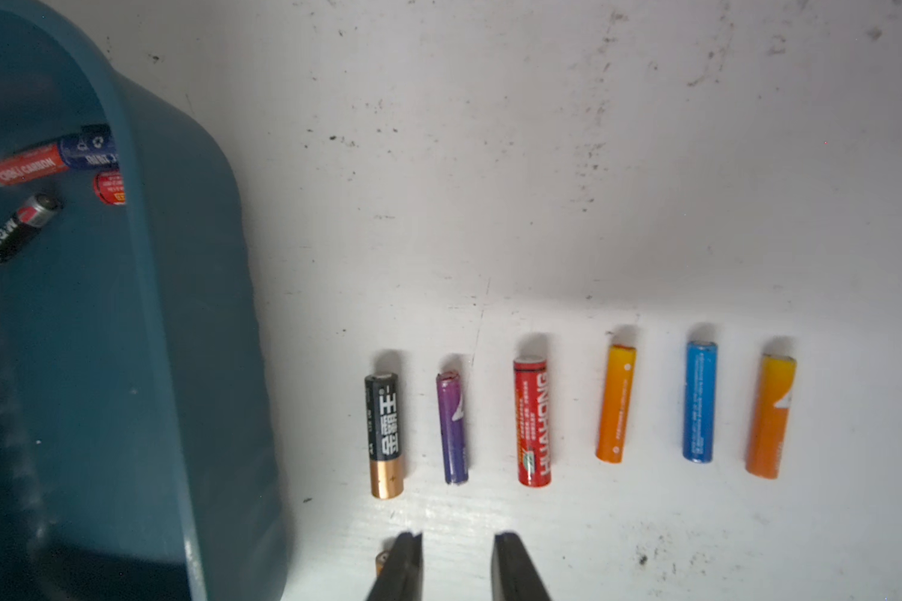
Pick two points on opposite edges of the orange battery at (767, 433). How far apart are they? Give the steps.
Real size: about 4.3 cm
Endpoints: (761, 476), (780, 356)
Size in pixels = sqrt((780 - 761)^2 + (476 - 356)^2) = 121 px
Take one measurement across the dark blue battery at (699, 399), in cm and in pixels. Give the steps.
Real size: about 4.3 cm
Endpoints: (696, 462), (702, 341)
Size in pixels = sqrt((702 - 696)^2 + (462 - 341)^2) = 121 px
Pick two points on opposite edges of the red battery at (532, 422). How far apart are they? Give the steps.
Real size: about 4.8 cm
Endpoints: (530, 356), (535, 487)
Size in pixels = sqrt((535 - 530)^2 + (487 - 356)^2) = 131 px
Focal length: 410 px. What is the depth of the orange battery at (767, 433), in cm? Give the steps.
Distance from the camera = focal length * real size / size in pixels = 410 * 4.3 / 121 = 14.6 cm
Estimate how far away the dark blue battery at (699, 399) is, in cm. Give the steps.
Distance from the camera = focal length * real size / size in pixels = 410 * 4.3 / 121 = 14.6 cm
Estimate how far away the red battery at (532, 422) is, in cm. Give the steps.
Distance from the camera = focal length * real size / size in pixels = 410 * 4.8 / 131 = 15.0 cm
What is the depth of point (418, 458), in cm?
17.6
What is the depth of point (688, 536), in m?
0.165
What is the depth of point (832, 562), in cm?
15.9
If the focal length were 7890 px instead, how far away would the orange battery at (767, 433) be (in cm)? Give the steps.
Distance from the camera = focal length * real size / size in pixels = 7890 * 4.3 / 121 = 280.4 cm
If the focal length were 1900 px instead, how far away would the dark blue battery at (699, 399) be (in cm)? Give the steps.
Distance from the camera = focal length * real size / size in pixels = 1900 * 4.3 / 121 = 67.5 cm
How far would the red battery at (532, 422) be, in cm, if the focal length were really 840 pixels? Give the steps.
Distance from the camera = focal length * real size / size in pixels = 840 * 4.8 / 131 = 30.8 cm
